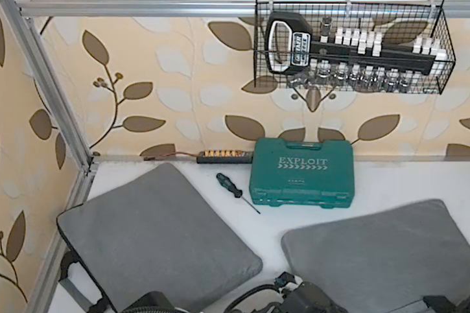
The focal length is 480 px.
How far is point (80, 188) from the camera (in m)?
1.244
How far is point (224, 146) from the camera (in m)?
1.222
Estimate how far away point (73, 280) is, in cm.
101.9
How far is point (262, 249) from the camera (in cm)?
105.7
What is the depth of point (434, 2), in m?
0.926
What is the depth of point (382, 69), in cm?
87.7
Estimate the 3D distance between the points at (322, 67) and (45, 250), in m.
0.758
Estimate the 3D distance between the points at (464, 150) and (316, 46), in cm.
59.0
